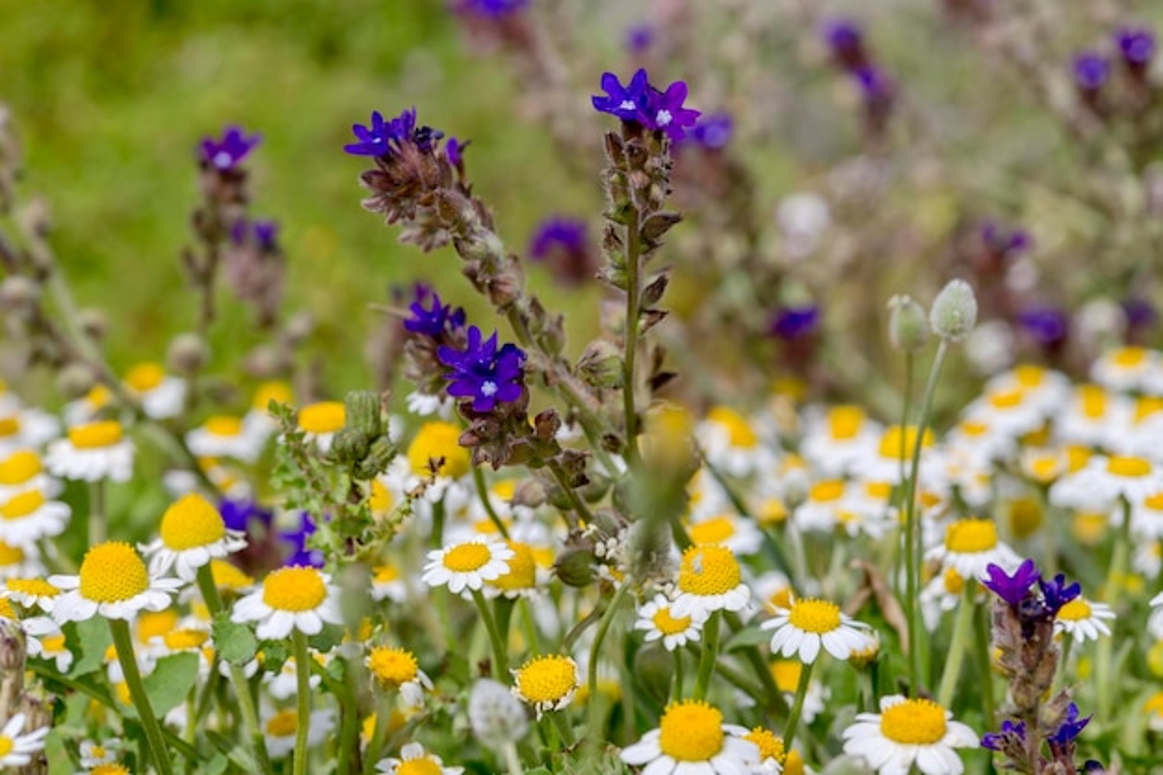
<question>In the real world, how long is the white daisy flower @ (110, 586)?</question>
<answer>2.3 cm</answer>
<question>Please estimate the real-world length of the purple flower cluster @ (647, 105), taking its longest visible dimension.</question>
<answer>1.9 cm</answer>
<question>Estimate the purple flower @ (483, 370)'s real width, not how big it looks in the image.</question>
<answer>1.5 cm</answer>
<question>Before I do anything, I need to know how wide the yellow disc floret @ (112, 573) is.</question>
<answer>1.2 cm</answer>
